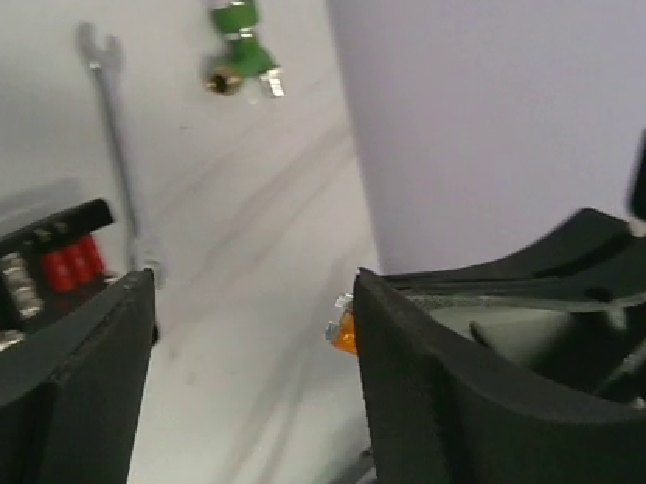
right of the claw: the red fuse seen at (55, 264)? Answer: nope
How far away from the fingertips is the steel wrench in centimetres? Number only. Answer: 27.7
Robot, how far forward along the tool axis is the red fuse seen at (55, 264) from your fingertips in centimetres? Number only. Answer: 7.7
